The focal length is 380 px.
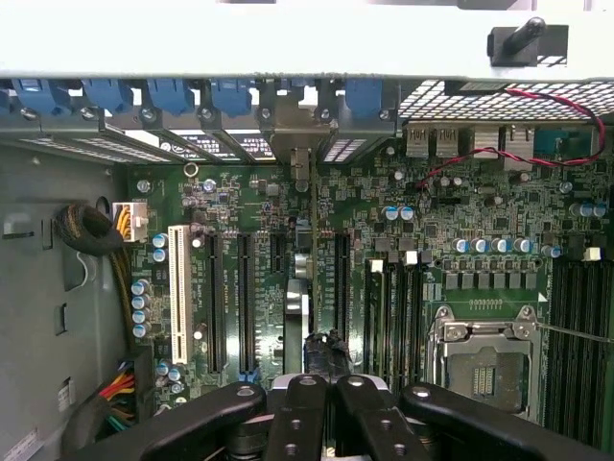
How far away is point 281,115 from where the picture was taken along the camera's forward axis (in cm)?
13.0

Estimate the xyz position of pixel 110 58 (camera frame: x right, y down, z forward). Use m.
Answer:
(-0.046, -0.041, 0.087)

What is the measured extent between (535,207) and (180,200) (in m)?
0.228

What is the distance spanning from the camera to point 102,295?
0.729 feet

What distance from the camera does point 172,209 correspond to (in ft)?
0.784

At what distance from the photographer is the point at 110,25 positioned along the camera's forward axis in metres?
0.087

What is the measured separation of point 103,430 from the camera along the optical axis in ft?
0.671

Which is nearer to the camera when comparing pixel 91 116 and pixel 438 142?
pixel 91 116

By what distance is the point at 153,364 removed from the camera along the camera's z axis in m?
0.242

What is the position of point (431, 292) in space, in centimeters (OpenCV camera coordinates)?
(8.1, 3.7, 24.6)

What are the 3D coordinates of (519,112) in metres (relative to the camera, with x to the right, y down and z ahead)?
(0.107, -0.061, 0.188)

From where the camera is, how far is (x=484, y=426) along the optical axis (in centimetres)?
8.6

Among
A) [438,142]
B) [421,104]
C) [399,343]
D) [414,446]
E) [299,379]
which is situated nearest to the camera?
[414,446]

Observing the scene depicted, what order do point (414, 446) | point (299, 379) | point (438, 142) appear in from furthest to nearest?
point (438, 142), point (299, 379), point (414, 446)

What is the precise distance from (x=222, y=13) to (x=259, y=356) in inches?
8.15

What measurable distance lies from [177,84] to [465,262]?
0.203 metres

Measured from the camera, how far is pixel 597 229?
24.5 cm

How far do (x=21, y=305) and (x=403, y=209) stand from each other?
200 millimetres

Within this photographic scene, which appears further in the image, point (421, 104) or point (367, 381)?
point (421, 104)

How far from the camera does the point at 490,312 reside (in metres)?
0.247

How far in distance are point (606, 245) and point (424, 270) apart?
0.397 ft

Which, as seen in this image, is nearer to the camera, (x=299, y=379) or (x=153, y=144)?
(x=299, y=379)

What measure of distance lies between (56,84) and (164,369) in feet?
0.594
